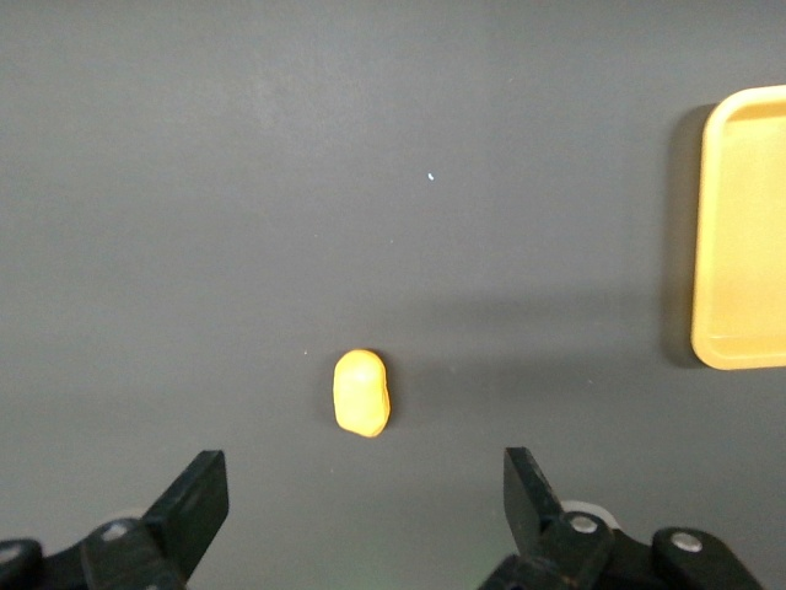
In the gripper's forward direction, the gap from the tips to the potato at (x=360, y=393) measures 12.1 inches.
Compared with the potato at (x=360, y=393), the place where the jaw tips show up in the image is lower.
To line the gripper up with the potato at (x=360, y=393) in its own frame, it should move 1.0 inches to the left and 2.3 inches down.
